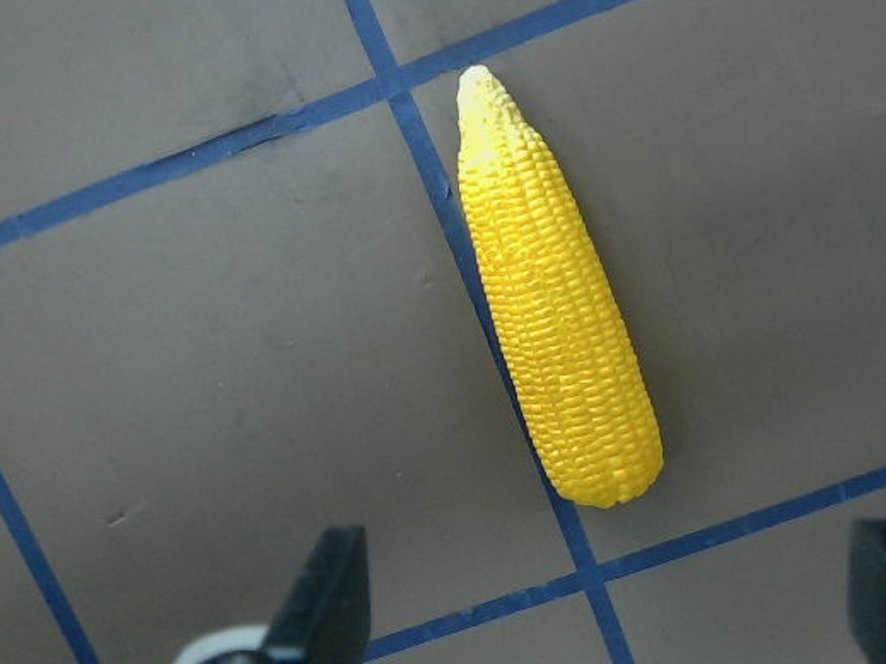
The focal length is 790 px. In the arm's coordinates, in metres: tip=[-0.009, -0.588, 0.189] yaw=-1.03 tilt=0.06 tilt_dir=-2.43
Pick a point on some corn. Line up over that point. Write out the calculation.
Corn: pixel (560, 326)
Where the gripper would land: (569, 345)
Error right in the image ~ -0.003 m
Error up in the image ~ 0.007 m
Image right, in the arm's axes = (cos(yaw), sin(yaw)) = (cos(-1.03), sin(-1.03)) = (0.515, -0.857)
Image up, in the arm's axes = (-sin(yaw), cos(yaw)) = (0.857, 0.515)
Move = error right * image right + error up * image up = -0.003 * (0.515, -0.857) + 0.007 * (0.857, 0.515) = (0.004, 0.006) m
Target = tip + move = (-0.009, -0.588) + (0.004, 0.006) = (-0.005, -0.582) m
Distance to move = sqrt(0.004**2 + 0.006**2) = 0.007 m
Lined up before the move (within 0.02 m)? 0.007 < 0.02, so yes
